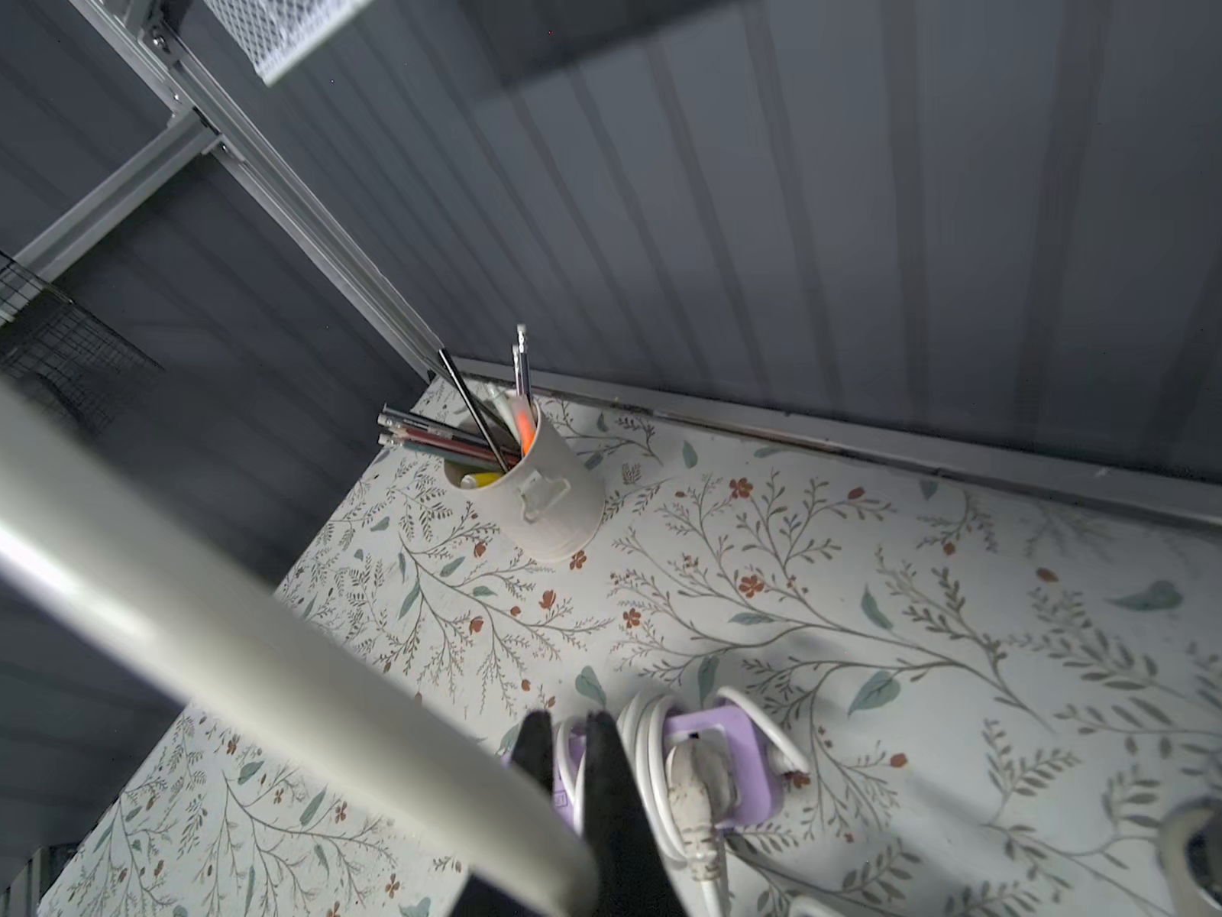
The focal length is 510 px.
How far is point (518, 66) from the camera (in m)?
0.32
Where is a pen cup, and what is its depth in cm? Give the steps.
Pixel: (544, 501)
Edges: (494, 521), (574, 453)
Span in pixels = sqrt((574 - 494)**2 + (521 - 453)**2) = 105 px
Real span ~ 7.9 cm
Distance from the camera = focal length * real span / span in pixels = 510 * 7.9 / 105 = 38.4 cm
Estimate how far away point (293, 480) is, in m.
0.72
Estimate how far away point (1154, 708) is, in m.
0.23
